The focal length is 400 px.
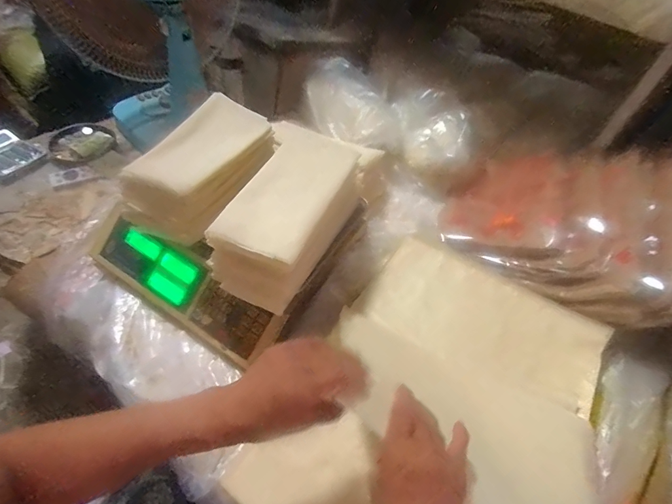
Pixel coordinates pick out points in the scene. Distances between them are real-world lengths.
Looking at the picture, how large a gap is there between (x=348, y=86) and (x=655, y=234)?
0.606 m

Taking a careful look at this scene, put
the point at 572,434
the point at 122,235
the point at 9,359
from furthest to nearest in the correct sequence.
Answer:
the point at 9,359, the point at 122,235, the point at 572,434

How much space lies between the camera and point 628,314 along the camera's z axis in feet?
2.011

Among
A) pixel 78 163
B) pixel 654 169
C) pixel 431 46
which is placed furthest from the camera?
pixel 431 46

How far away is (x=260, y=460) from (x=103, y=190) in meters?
0.620

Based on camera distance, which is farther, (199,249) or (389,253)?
(389,253)

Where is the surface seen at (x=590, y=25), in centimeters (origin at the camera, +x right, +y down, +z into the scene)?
(66.2, -59.3, 110.2)

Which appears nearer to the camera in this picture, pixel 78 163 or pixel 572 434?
pixel 572 434

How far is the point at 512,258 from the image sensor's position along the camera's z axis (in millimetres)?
692

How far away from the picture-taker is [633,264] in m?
0.631

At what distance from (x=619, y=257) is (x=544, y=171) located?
0.850ft

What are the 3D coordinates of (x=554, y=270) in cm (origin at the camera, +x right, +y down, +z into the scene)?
(34.4, 2.8, 66.4)

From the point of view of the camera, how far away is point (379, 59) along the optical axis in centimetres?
107.9

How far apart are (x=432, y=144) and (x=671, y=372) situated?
1.721ft

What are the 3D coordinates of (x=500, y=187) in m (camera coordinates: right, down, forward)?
(0.327, -0.130, 0.832)

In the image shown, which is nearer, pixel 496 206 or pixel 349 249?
pixel 349 249

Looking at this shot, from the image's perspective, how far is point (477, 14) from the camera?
3.804ft

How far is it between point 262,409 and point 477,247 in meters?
0.505

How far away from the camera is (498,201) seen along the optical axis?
79.3cm

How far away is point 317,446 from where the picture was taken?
48.1 centimetres

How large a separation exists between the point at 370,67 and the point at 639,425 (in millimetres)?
908

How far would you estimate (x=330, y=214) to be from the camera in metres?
0.533

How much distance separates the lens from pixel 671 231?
2.127 feet
